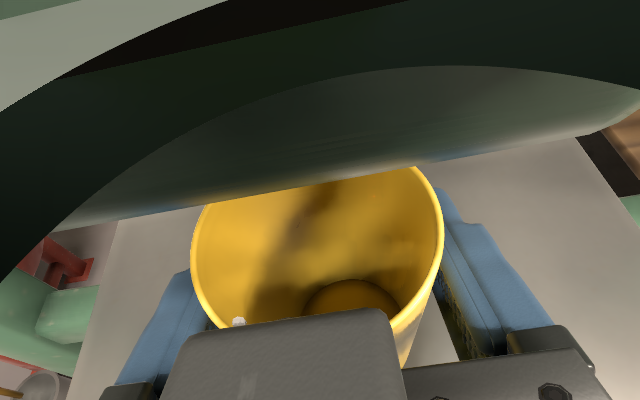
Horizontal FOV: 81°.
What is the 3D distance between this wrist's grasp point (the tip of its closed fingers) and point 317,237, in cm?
1.4

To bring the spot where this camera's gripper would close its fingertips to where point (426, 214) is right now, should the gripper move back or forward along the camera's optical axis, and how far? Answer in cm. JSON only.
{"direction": "back", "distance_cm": 4.3}

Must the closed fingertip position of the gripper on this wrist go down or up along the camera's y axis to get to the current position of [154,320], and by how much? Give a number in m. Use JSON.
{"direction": "down", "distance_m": 0.020}

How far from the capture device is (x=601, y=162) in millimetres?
939

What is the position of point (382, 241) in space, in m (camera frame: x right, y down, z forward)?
(0.027, 0.018, 0.162)

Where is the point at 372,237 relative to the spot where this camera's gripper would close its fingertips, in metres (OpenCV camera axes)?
(0.019, 0.002, 0.007)

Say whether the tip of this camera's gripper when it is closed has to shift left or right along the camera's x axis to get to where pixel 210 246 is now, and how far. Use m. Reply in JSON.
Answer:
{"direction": "left", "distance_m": 0.039}

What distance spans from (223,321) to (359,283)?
112 mm

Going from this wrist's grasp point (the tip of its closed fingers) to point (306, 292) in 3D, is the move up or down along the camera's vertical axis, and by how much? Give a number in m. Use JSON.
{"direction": "down", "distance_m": 0.033}

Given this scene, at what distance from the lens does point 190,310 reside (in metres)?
0.11

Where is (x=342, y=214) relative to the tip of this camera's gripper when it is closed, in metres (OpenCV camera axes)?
(0.006, -0.009, 0.002)

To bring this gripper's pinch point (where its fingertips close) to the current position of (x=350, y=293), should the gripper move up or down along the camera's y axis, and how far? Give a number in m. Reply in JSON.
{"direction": "down", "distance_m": 0.034}

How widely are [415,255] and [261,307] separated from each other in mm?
64

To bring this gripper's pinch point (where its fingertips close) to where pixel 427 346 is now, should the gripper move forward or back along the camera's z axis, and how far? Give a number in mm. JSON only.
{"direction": "forward", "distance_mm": 26}

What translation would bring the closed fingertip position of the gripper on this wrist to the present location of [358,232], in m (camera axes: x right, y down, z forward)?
(0.014, 0.000, 0.009)

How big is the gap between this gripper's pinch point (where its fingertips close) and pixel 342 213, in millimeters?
11

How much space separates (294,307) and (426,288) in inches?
4.21

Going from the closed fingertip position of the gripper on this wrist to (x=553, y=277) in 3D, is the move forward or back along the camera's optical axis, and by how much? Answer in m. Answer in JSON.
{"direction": "forward", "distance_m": 0.035}

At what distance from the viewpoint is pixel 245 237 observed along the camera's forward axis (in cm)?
14.1

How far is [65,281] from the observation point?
102.0cm
